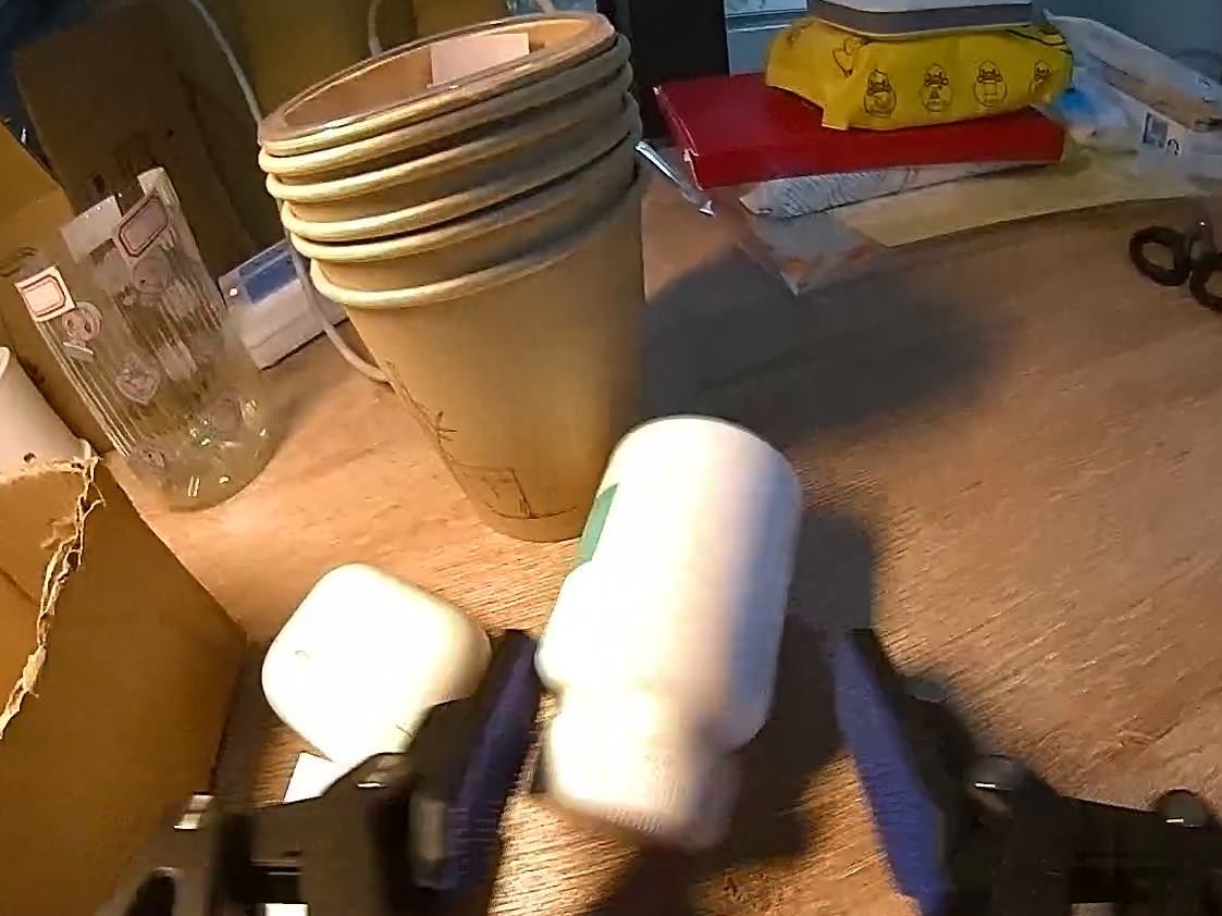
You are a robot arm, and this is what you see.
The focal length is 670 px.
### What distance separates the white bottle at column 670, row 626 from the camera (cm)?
10.2 cm.

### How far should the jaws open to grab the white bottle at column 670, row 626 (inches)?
1.6 in.

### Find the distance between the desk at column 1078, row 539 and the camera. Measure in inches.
5.8 in.

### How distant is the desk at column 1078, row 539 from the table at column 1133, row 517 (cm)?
2.0 cm.

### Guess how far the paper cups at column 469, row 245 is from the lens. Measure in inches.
3.9 in.

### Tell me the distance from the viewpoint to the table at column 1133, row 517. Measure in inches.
5.9 in.

